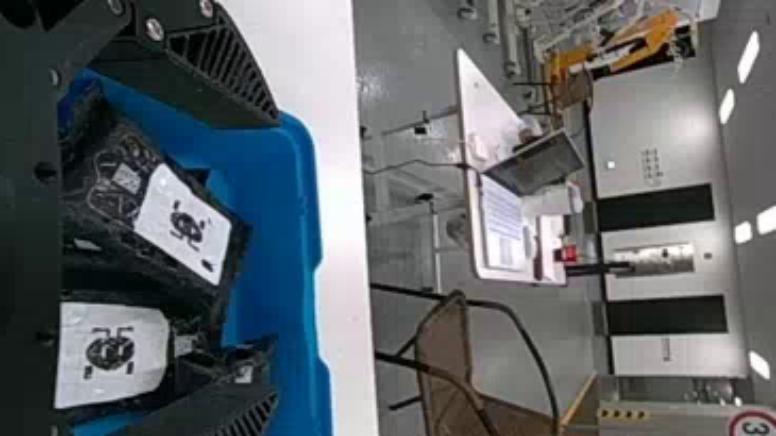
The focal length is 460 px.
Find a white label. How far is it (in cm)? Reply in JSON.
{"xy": [113, 345], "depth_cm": 26.4}
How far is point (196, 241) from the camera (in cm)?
29.9
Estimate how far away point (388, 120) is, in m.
2.215
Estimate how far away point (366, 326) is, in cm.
56.9
